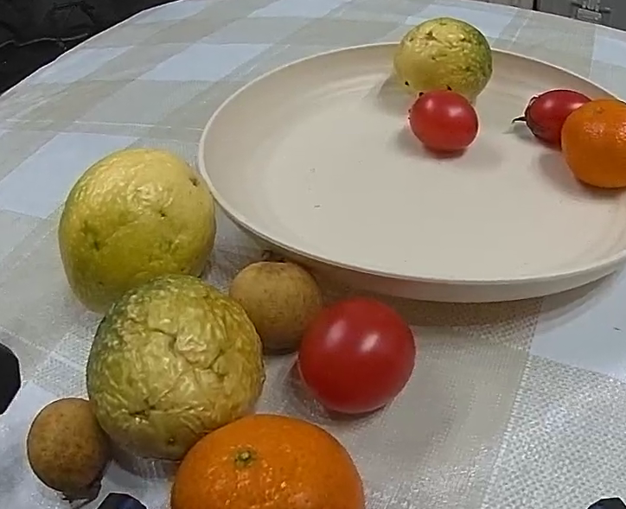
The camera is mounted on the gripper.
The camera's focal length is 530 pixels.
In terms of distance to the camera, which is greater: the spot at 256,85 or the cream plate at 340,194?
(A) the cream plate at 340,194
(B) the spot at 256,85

(B)

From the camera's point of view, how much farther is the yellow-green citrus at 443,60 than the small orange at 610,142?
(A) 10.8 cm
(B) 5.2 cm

(B)

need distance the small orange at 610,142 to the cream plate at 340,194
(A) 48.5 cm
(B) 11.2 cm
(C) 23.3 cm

(B)

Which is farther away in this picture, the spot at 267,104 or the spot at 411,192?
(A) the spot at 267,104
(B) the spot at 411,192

(A)

